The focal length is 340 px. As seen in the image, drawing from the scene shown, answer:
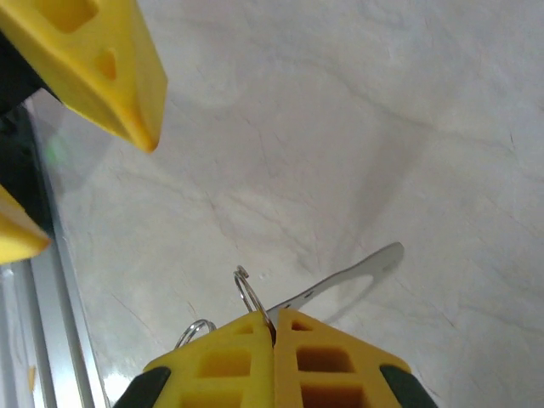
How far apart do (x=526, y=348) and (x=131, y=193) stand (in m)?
0.382

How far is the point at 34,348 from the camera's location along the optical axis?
11.85 inches

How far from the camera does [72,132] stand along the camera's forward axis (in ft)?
1.342

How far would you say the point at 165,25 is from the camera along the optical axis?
1.565 ft

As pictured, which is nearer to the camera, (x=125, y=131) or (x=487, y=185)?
(x=125, y=131)

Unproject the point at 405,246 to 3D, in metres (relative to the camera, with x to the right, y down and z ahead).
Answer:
(0.123, 0.037, 0.300)

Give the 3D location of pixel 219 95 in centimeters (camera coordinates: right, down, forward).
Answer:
(-5.9, -13.3, 40.6)

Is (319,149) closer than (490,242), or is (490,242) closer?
(490,242)

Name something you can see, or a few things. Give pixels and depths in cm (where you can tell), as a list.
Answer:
- thin wire keyring [248, 293]
- flat silver key [357, 272]: 29.6 cm

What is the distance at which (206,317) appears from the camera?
29.4 centimetres

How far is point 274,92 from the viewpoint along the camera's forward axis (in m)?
0.397

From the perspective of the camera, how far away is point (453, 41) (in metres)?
0.399

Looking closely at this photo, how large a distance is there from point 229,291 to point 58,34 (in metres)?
0.259

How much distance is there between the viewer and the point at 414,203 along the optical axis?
317 millimetres

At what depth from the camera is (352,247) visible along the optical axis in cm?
30.6

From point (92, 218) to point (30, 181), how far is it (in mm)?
97

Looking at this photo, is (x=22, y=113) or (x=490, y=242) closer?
(x=490, y=242)

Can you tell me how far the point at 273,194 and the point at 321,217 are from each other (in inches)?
2.14
